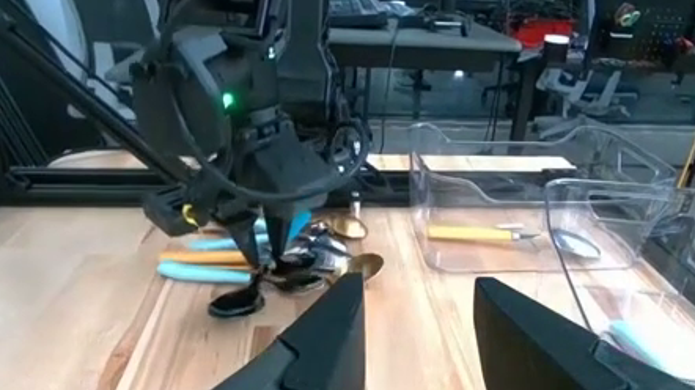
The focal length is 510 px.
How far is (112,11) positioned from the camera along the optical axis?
78.36 inches

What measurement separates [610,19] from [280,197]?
2077 millimetres

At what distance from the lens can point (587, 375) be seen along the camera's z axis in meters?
0.063

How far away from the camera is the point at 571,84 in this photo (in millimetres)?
3061

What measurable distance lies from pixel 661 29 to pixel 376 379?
221.9cm

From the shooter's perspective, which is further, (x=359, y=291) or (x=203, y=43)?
(x=203, y=43)

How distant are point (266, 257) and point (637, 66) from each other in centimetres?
214.6

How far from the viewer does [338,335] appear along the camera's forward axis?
0.075 meters

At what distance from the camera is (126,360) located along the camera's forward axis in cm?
38.6

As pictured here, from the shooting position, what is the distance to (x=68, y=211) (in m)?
0.601

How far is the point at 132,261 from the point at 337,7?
2.613 feet

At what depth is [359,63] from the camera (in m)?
0.981

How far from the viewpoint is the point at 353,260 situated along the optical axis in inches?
19.79

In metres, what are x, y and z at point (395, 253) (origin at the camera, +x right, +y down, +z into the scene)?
(0.051, 0.061, 0.528)

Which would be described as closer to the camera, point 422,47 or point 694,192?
point 694,192

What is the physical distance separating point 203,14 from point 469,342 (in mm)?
312

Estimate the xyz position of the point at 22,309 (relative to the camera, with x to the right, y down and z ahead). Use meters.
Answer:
(-0.269, 0.095, 0.439)

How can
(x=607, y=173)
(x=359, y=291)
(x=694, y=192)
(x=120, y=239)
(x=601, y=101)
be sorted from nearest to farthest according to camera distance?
(x=359, y=291)
(x=694, y=192)
(x=120, y=239)
(x=607, y=173)
(x=601, y=101)

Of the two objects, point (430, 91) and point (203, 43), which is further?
point (430, 91)

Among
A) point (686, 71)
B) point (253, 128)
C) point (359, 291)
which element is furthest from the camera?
point (686, 71)

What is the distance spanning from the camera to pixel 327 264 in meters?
0.495

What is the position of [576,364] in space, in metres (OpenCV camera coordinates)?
(0.031, 0.023, 0.065)

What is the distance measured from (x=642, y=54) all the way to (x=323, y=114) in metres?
2.016
